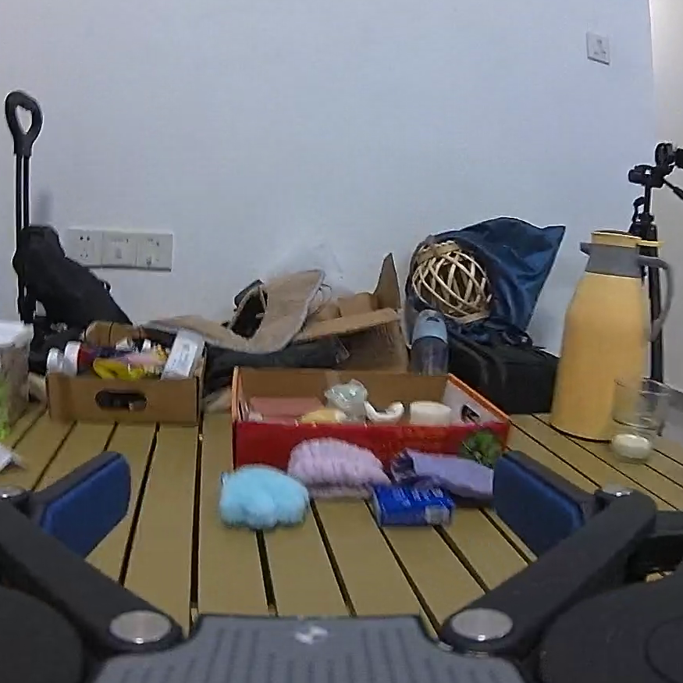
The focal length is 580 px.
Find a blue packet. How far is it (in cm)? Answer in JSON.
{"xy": [410, 504], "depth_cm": 52.8}
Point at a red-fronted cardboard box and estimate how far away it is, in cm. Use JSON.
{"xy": [366, 435], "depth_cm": 61.8}
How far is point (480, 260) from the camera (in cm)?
126.4
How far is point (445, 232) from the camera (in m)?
1.335
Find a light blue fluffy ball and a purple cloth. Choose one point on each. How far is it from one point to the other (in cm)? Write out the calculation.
Light blue fluffy ball: pixel (263, 496), depth ≈ 51.3 cm
Purple cloth: pixel (448, 473), depth ≈ 55.5 cm
Difference in the image plane ≈ 18.0 cm
Depth difference = 55.5 − 51.3 = 4.2 cm
Distance = √(difference in the image plane² + depth difference²) = √(18.0² + 4.2²) = 18.5 cm
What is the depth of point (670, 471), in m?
0.645
